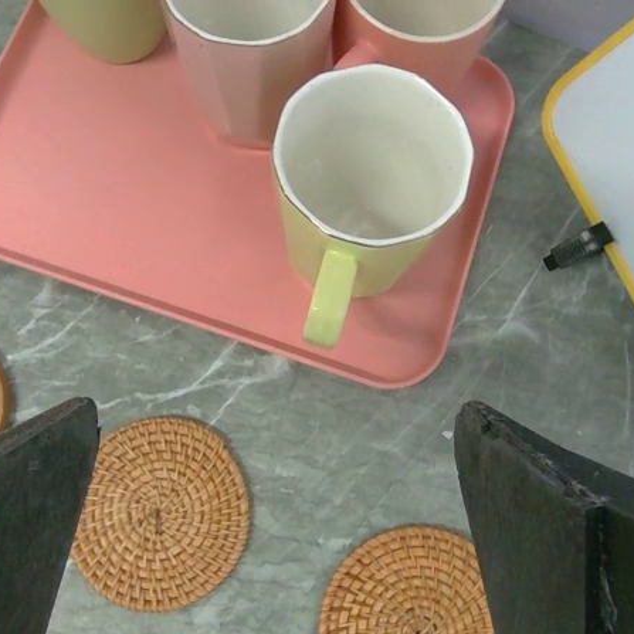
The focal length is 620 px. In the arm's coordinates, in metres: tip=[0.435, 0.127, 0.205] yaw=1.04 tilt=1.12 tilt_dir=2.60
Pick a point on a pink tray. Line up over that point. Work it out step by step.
Pink tray: pixel (94, 190)
Where the gripper would land: (284, 461)
Gap right in the picture ≈ -0.114 m
Gap up in the picture ≈ 0.157 m
Picture right, in the arm's axes = (cos(yaw), sin(yaw)) = (cos(1.04), sin(1.04)) = (0.506, 0.862)
Picture up, in the arm's axes = (-sin(yaw), cos(yaw)) = (-0.862, 0.506)
Move = gap right · picture right + gap up · picture up = -0.114 · (0.506, 0.862) + 0.157 · (-0.862, 0.506) = (-0.193, -0.019) m
Goal = tip + move = (0.435, 0.127) + (-0.193, -0.019) = (0.242, 0.108) m
Length of the move = √((-0.193)² + (-0.019)²) = 0.194 m
Lined up before moving (within 0.02 m)? 0.194 ≥ 0.02, so no
